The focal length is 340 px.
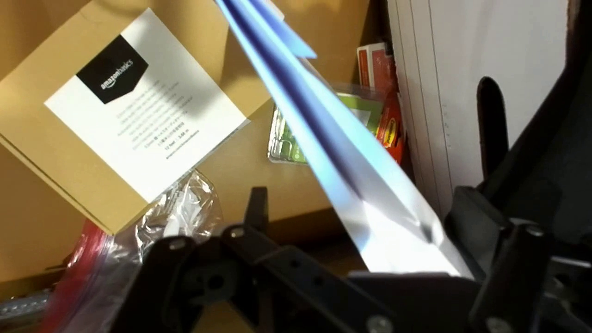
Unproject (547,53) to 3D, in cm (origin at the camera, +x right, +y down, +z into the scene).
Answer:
(11.9, -5.4, 16.2)

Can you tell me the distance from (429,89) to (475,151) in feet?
0.236

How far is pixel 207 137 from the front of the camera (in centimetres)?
33.2

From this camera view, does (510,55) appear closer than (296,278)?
No

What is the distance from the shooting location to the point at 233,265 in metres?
0.110

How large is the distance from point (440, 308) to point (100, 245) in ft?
1.305

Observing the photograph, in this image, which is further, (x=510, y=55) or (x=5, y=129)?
(x=5, y=129)

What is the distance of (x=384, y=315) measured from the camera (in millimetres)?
72

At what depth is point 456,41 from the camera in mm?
236

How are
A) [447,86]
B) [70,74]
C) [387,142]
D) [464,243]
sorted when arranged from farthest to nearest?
[387,142] > [70,74] > [447,86] > [464,243]

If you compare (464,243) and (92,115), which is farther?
(92,115)

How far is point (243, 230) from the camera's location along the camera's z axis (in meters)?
0.116

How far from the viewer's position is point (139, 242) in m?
0.377

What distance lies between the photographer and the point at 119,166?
1.083 feet

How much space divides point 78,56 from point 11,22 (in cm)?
11.3

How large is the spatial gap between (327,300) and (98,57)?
1.059 feet

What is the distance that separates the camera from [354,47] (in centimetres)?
39.1

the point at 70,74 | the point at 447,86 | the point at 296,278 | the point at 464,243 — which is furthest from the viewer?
the point at 70,74

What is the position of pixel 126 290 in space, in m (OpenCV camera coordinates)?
(-0.184, 0.132, 0.363)

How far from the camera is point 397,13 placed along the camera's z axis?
325 millimetres

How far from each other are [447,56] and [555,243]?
178 mm

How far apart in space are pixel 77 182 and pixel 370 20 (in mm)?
354

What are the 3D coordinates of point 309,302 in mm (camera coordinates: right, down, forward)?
(3, 32, 79)
